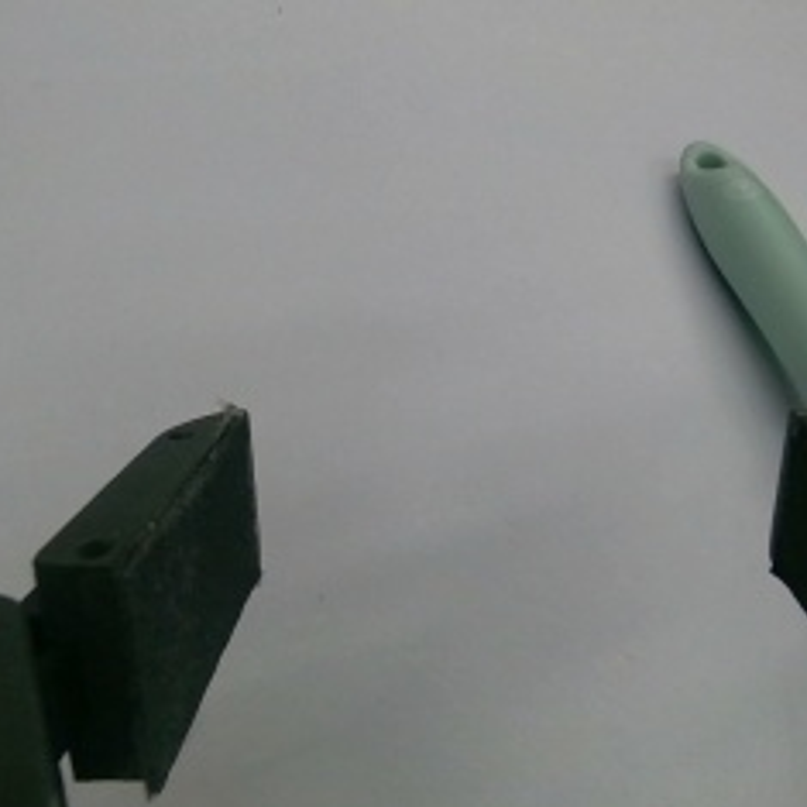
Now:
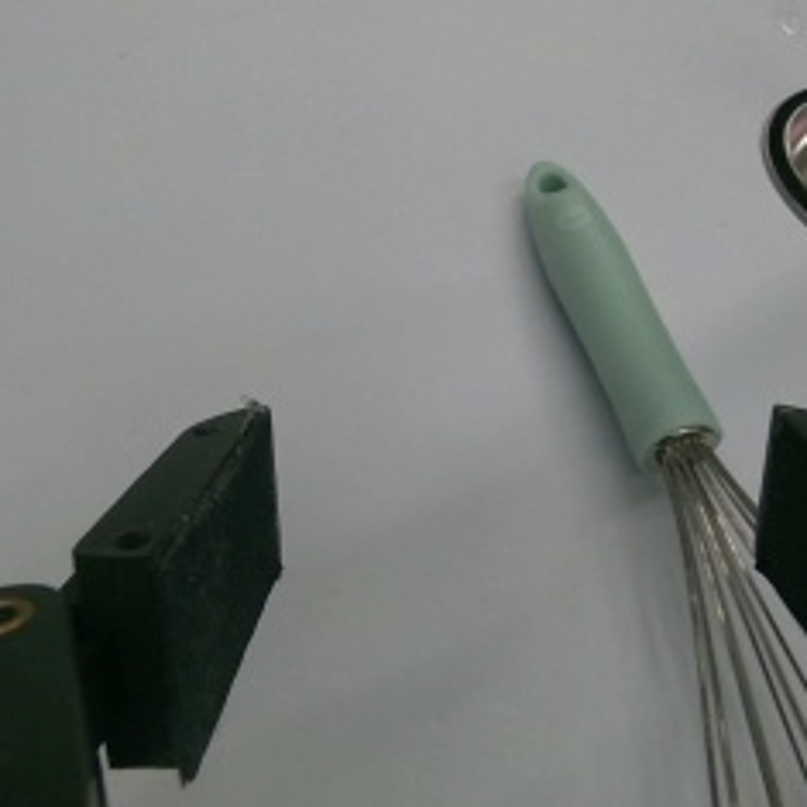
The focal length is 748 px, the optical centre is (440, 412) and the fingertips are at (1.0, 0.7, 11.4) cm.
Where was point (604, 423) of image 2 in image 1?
[777, 387]
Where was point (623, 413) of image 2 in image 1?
[798, 379]
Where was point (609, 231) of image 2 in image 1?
[776, 205]
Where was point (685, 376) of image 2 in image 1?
out of view
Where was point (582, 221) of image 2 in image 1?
[748, 194]
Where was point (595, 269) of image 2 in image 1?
[766, 239]
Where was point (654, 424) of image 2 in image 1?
out of view
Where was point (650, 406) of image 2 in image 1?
out of view
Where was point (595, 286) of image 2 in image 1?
[766, 255]
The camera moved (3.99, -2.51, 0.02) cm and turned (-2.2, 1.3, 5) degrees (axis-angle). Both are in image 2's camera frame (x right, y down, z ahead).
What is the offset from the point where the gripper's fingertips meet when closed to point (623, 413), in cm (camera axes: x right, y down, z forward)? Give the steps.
Same point in image 1: (798, 379)
Lens distortion: small
Without the rotation = (798, 379) rotated by (2.2, -1.3, -5) degrees = (773, 321)
Parallax in x = 773 - 623 = 150 px
Pixels from centre = 773 - 440 = 333 px
Depth = (focal length × move right - pixels from centre × move ahead) / parallax = (748 × 3.99 - 333 × 0.02) / 150 = (2984.52 - 6.66) / 150 = 2977.86 / 150 = 19.9 cm
Right of the camera = (x - centre x) × depth / focal length = (623 - 440) × 19.9 / 748 = 4.9 cm
Down from the camera = (y - centre y) × depth / focal length = (413 - 412) × 19.9 / 748 = 0.0 cm
From the fingertips = (right, down, depth) - fingertips = (4.9, 0.0, 19.9) - (1.0, 0.7, 11.4) = (3.9, -0.7, 8.5) cm
If I closed now, would that point be between the fingertips? no
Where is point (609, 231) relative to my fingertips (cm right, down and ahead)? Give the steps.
Same point in image 1: (776, 205)
Lens distortion: small
Without the rotation = (776, 205) rotated by (2.2, -1.3, -5) degrees = (739, 148)
Parallax in x = 739 - 609 = 130 px
Pixels from centre = 739 - 440 = 299 px
Depth = (focal length × move right - pixels from centre × move ahead) / parallax = (748 × 3.99 - 299 × 0.02) / 130 = (2984.52 - 5.98) / 130 = 2978.54 / 130 = 22.9 cm
Right of the camera = (x - centre x) × depth / focal length = (609 - 440) × 22.9 / 748 = 5.2 cm
Down from the camera = (y - centre y) × depth / focal length = (231 - 412) × 22.9 / 748 = -5.5 cm
From the fingertips = (right, down, depth) - fingertips = (5.2, -5.5, 22.9) - (1.0, 0.7, 11.4) = (4.2, -6.2, 11.5) cm
If I closed now, would that point be between the fingertips? no
